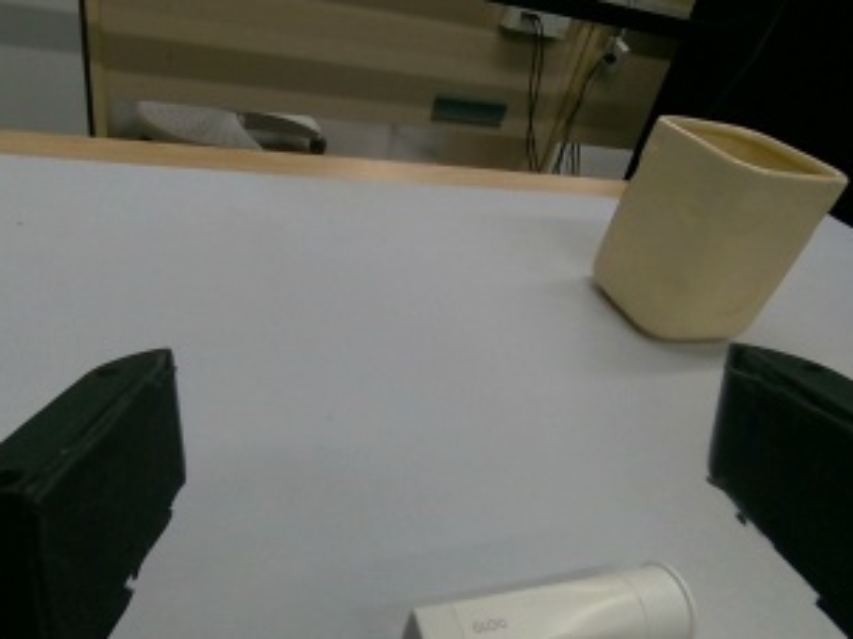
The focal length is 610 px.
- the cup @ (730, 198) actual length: 14.0 centimetres
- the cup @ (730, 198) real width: 9.6 centimetres
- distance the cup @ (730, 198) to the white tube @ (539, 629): 23.7 centimetres
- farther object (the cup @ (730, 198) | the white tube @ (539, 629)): the cup
